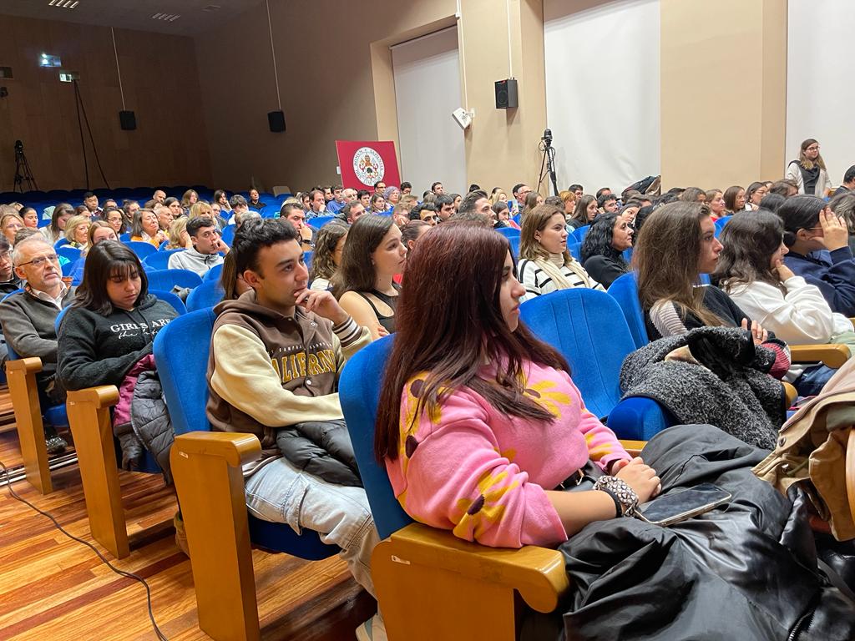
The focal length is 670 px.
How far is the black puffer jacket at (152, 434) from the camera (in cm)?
192.6
